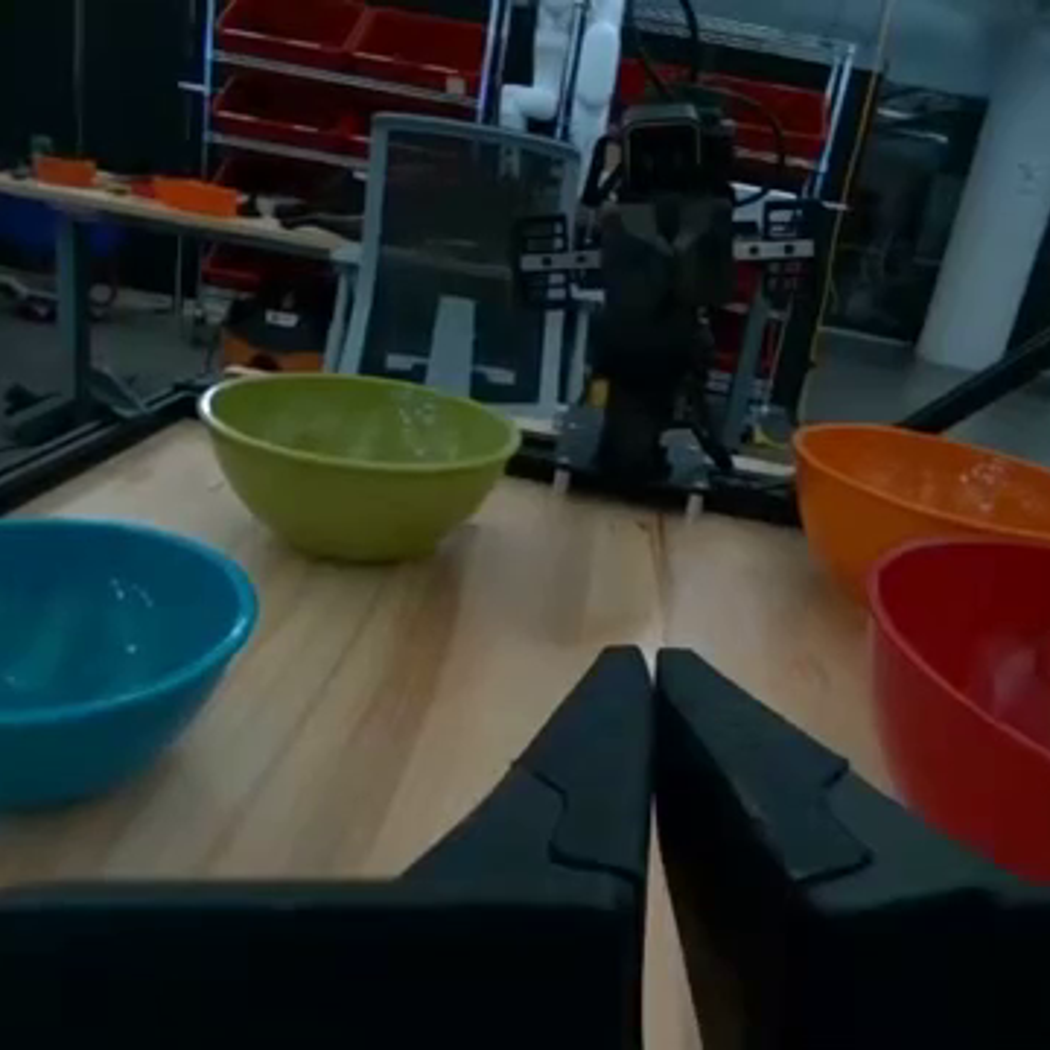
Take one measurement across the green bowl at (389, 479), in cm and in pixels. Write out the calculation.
Actual size: about 15.5 cm
Opposite edges: (219, 459), (498, 479)
Size in the image = sqrt((498 - 219)^2 + (479 - 459)^2) = 280 px
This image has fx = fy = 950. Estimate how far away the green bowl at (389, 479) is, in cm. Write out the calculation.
Depth = focal length * actual size / size in the image = 950 * 15.5 / 280 = 52.6 cm
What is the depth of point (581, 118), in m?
2.454
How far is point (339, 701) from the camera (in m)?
0.433
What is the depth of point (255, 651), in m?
0.462
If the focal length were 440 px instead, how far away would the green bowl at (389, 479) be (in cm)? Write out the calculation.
Depth = focal length * actual size / size in the image = 440 * 15.5 / 280 = 24.4 cm
